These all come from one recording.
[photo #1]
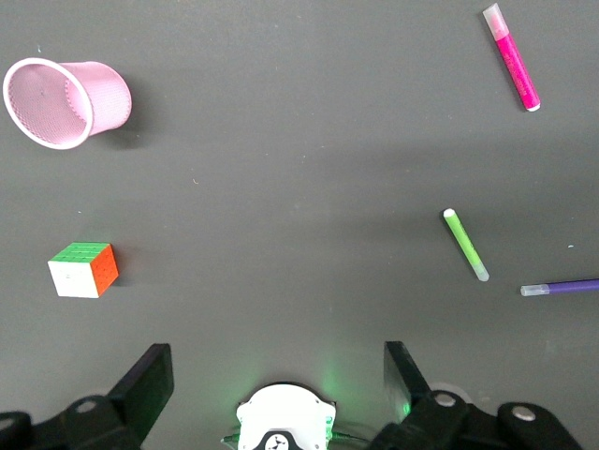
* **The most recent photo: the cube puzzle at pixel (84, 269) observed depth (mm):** 507
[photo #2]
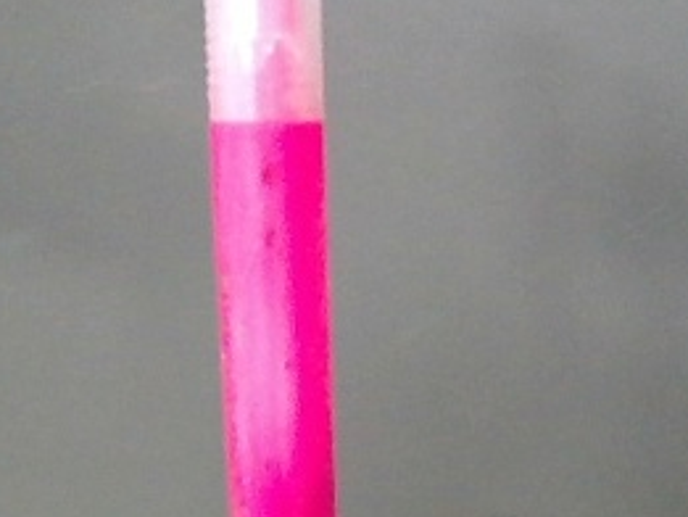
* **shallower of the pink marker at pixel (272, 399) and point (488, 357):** pink marker at pixel (272, 399)
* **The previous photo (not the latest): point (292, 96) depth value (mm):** 452
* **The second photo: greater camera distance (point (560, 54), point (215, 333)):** point (215, 333)
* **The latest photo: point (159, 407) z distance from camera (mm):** 397
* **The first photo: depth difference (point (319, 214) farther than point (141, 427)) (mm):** 398
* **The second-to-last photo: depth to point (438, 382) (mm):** 651
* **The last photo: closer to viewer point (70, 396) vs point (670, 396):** point (670, 396)
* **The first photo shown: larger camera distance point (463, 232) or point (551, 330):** point (551, 330)
